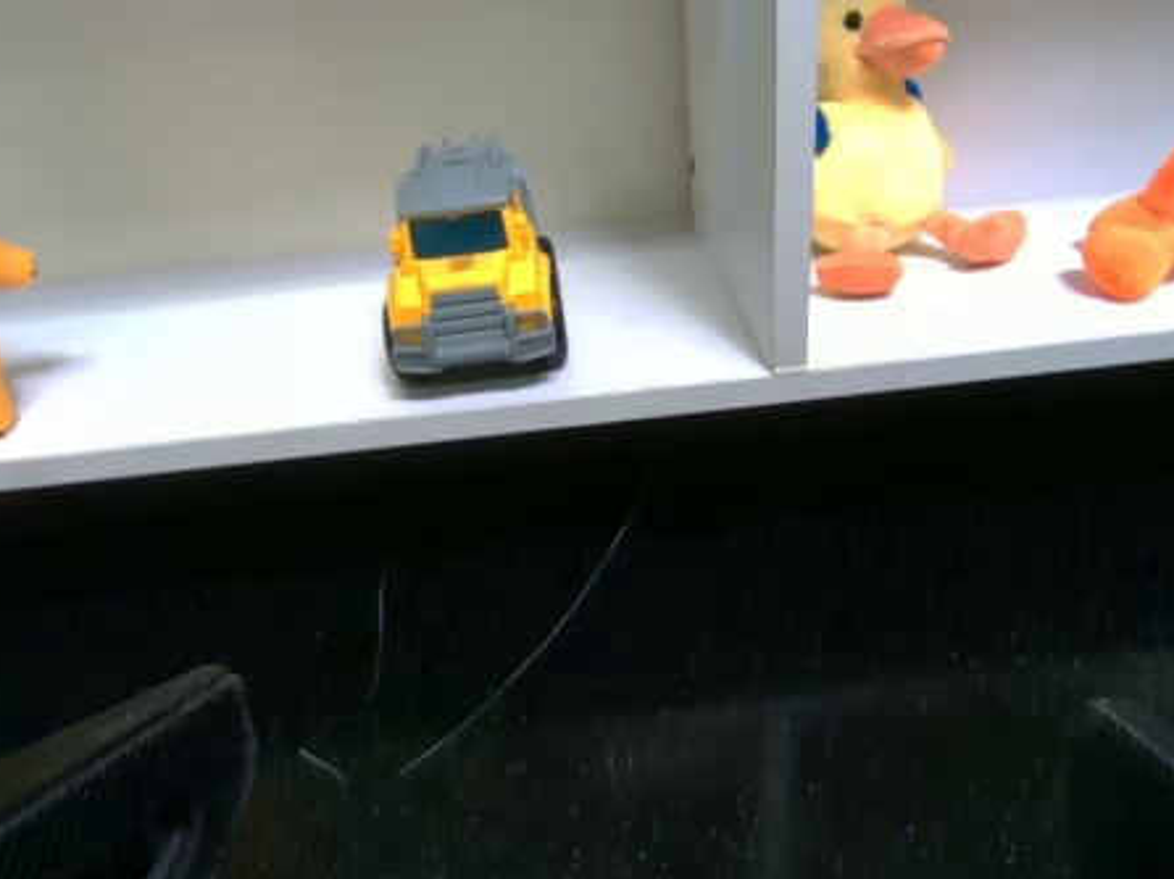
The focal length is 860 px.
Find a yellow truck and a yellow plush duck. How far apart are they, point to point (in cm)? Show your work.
Yellow truck: pixel (472, 264), depth: about 28.5 cm
Yellow plush duck: pixel (883, 146), depth: about 34.1 cm
Difference in the image plane: about 16.7 cm
Depth difference = 34.1 - 28.5 = 5.6 cm
Distance = sqrt(difference in the image plane^2 + depth difference^2) = sqrt(16.7^2 + 5.6^2) = 17.6 cm
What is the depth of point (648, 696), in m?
0.300
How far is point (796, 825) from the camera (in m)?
0.252
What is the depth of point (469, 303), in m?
0.281
